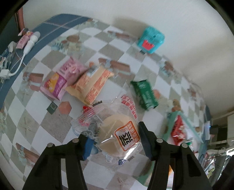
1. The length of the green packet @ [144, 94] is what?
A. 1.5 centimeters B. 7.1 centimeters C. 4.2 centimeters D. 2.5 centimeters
B
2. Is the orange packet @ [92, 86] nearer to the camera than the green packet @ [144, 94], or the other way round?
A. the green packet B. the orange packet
B
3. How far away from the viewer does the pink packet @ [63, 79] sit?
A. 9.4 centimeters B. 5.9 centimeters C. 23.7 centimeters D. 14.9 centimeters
D
